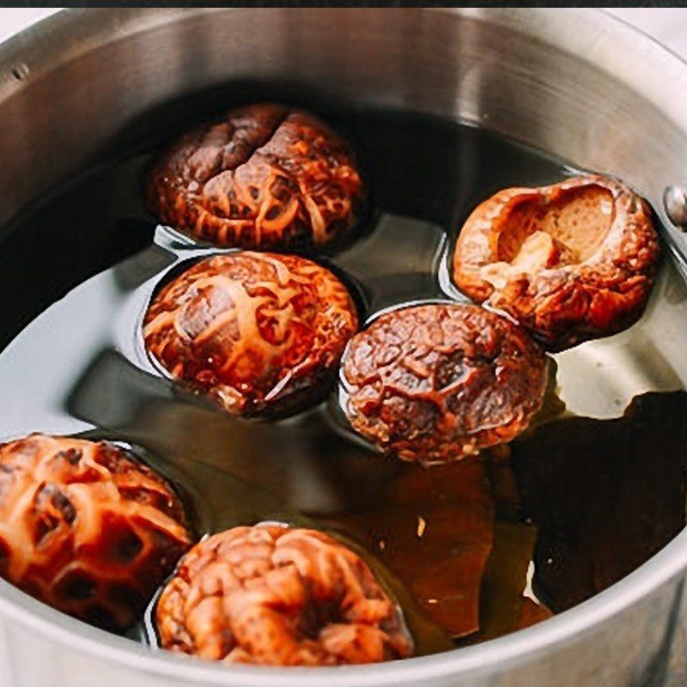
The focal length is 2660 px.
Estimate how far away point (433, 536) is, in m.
0.592
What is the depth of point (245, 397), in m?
0.610
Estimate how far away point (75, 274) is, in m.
0.648
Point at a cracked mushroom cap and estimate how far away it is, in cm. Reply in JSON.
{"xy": [279, 602], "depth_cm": 53.4}
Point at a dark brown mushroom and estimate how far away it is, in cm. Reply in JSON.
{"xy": [258, 181], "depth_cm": 64.3}
